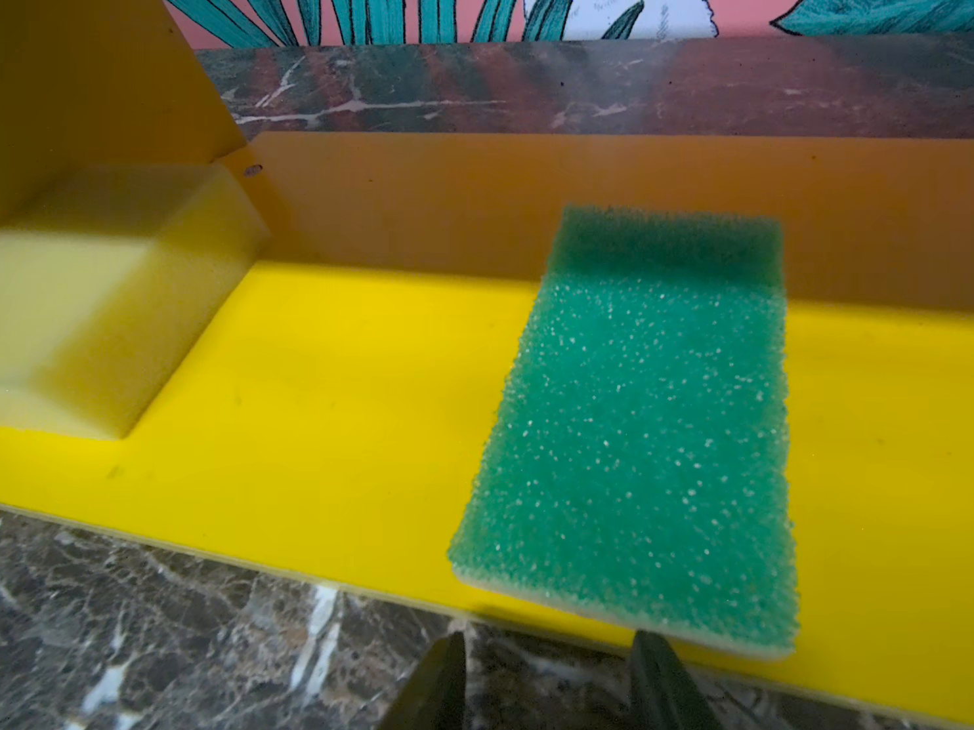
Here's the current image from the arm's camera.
In this photo, of the green sponge seen at 627,523 and the pale yellow sponge seen at 62,321, the more distant one is the pale yellow sponge.
The pale yellow sponge seen at 62,321 and the green sponge seen at 627,523 sit about 16.8 centimetres from each other.
The real-world width of the green sponge seen at 627,523 is close to 6.6 centimetres.
